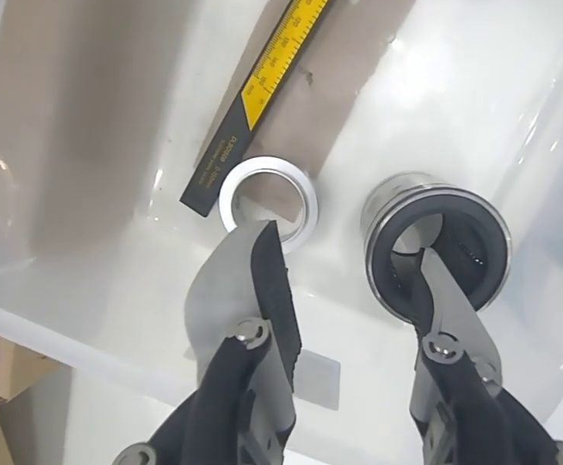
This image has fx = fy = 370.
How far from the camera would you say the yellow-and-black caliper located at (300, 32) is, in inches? 6.7 inches or so.
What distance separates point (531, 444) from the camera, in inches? Close to 2.6 inches.
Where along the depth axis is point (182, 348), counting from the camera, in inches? The depth is 5.6 inches.
